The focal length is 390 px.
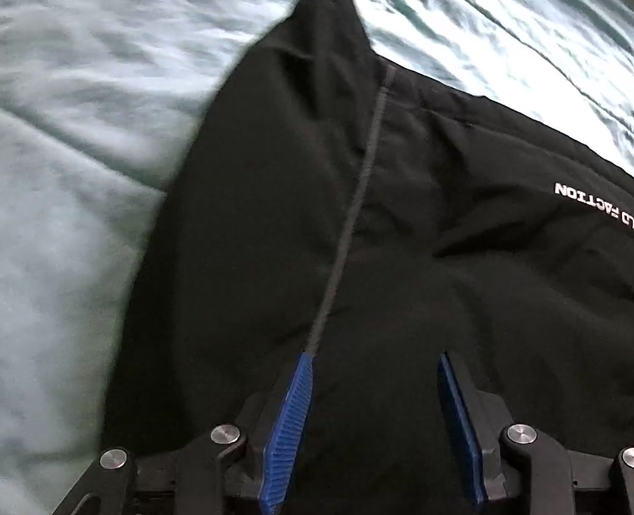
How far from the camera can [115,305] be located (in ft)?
0.60

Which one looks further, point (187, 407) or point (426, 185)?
point (426, 185)

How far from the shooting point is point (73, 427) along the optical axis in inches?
6.36

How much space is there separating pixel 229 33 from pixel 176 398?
0.743 feet

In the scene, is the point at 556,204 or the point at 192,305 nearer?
the point at 192,305

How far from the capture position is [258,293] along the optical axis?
0.16 m

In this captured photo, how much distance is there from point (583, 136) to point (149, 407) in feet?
1.31

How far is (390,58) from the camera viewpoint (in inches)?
10.07

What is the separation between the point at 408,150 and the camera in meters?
0.19

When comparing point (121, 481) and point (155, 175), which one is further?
point (155, 175)

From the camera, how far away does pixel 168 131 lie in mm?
207

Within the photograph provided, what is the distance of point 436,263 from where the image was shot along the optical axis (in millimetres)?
180

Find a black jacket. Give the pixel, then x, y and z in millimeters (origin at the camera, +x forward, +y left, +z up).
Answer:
[449,270], at (177, -63, -6)

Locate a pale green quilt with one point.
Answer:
[40, 81]

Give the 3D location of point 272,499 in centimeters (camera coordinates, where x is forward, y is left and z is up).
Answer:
(6.5, 1.0, -4.7)

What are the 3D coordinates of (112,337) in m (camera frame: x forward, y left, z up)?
(0.178, 0.108, -0.041)

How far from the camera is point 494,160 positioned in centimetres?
19.0

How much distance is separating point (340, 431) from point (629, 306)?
0.18 meters

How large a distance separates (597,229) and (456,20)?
0.23 metres
